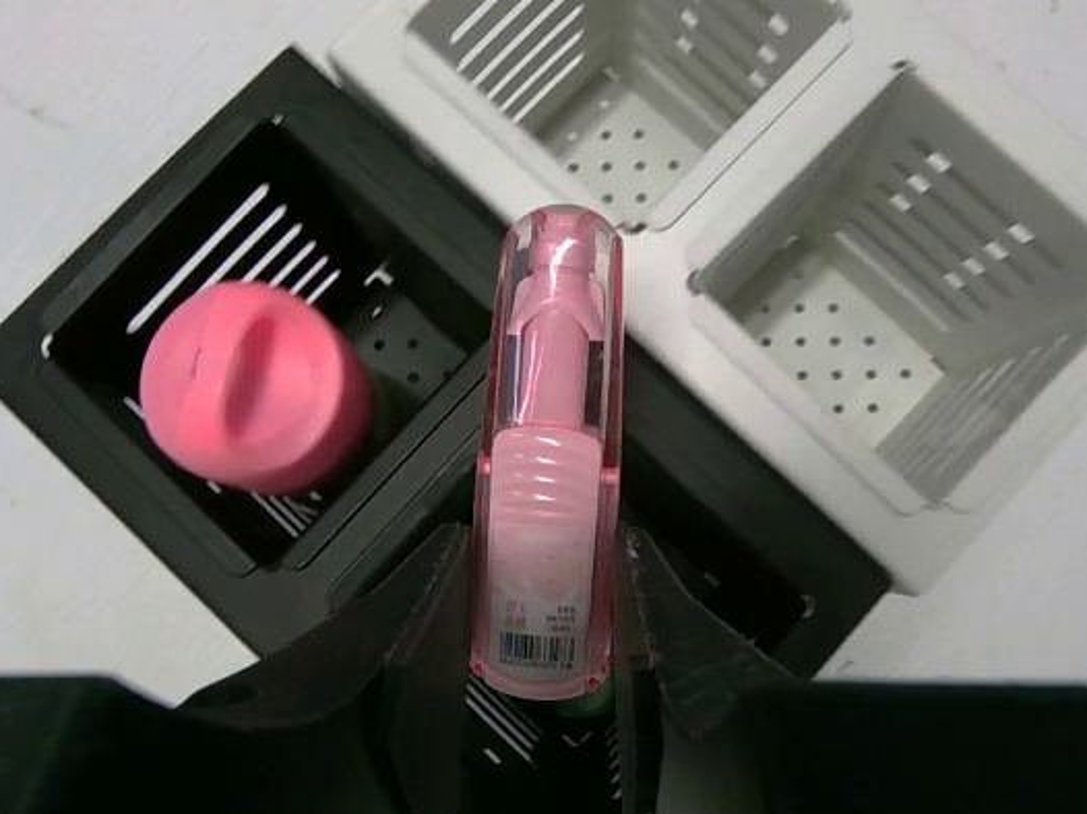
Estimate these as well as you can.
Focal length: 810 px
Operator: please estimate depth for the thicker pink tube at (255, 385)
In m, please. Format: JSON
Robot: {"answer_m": 0.160}
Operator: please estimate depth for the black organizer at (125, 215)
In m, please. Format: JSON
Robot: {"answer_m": 0.187}
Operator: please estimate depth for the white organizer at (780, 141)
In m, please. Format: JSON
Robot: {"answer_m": 0.188}
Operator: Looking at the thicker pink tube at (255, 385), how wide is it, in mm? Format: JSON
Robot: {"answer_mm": 46}
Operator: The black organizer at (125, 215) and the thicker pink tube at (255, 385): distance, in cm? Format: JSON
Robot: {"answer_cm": 6.5}
